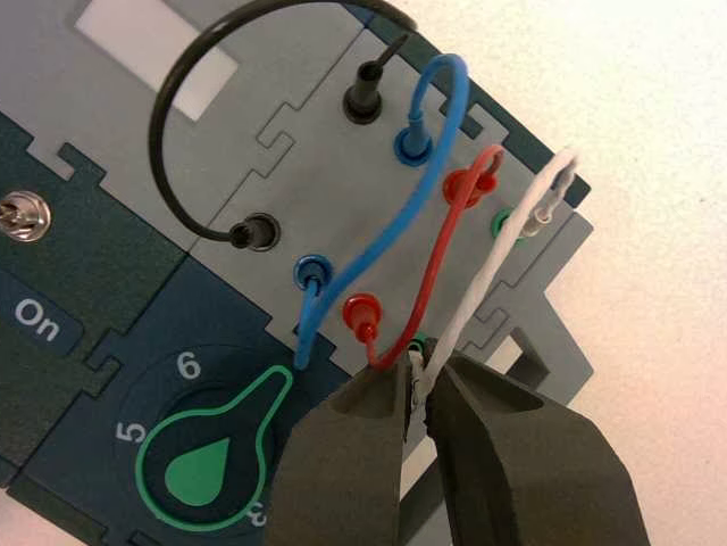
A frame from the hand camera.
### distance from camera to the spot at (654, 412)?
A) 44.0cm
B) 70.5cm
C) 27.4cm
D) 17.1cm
C

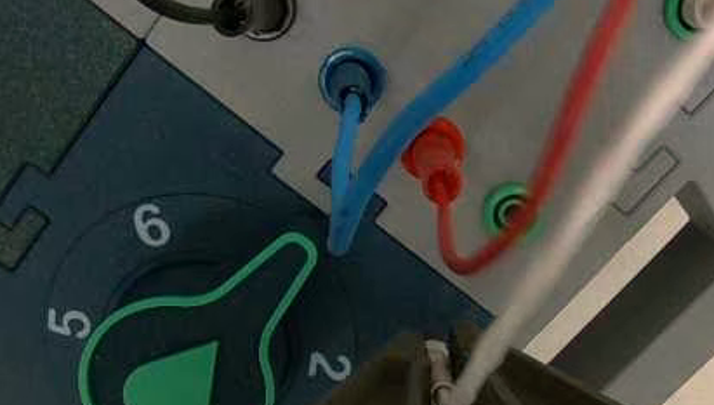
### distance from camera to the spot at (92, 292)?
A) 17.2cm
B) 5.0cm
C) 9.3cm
A

